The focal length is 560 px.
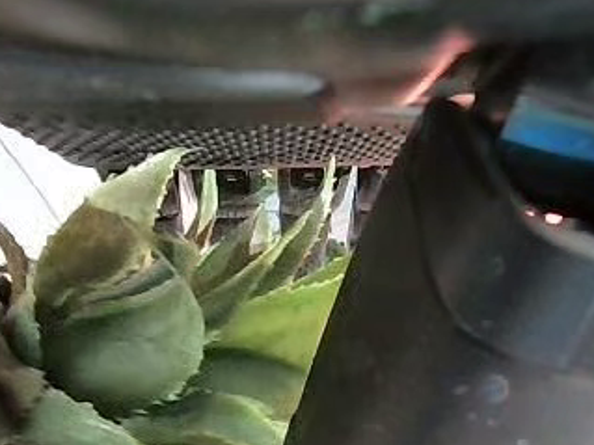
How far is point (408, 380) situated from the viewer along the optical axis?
6.2cm

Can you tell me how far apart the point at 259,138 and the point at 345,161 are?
17mm

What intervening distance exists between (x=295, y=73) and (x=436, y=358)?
3.2 cm

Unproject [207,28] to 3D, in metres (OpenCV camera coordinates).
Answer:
(-0.008, -0.017, 0.055)

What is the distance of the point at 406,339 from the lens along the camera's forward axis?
61 mm

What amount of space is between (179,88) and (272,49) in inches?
0.42

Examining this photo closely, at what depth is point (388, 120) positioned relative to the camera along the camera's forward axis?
0.237ft

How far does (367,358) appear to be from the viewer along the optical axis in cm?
6.6

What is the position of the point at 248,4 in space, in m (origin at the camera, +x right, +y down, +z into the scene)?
(-0.004, -0.018, 0.053)

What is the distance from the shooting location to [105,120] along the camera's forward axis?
0.068 m

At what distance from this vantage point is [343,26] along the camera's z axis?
0.055m

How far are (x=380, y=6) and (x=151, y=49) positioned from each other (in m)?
0.021

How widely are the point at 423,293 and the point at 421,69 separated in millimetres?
22

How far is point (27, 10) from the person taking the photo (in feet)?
0.175

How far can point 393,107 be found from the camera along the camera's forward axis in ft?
0.218

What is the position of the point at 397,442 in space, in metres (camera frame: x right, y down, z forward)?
(0.012, 0.026, 0.063)

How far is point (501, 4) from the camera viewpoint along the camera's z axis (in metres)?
0.056
